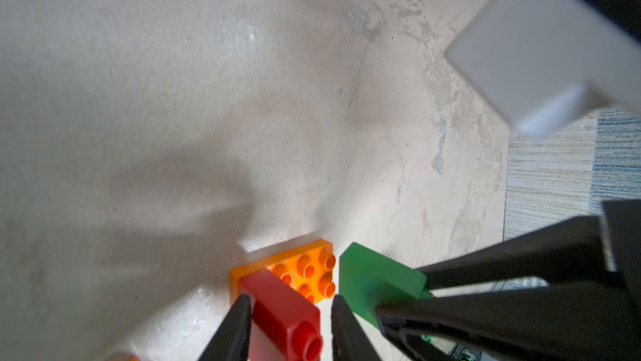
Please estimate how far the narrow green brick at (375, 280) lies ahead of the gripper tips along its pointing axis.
18 millimeters
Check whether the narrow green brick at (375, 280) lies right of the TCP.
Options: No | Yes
Yes
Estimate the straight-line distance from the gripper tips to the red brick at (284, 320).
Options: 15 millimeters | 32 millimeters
15 millimeters
